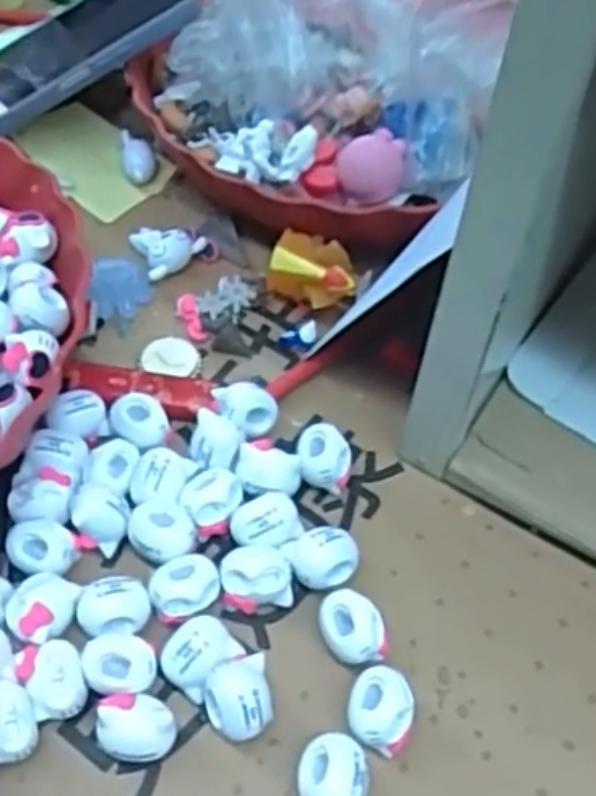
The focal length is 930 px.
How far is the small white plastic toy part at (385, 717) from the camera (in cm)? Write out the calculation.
Opposite edges: (384, 664), (384, 756)
Actual span ≈ 3.1 cm
Span in the image = 756 − 664 = 92 px
Depth = focal length × actual span ÷ span in the image = 930 × 3.1 ÷ 92 = 31.3 cm
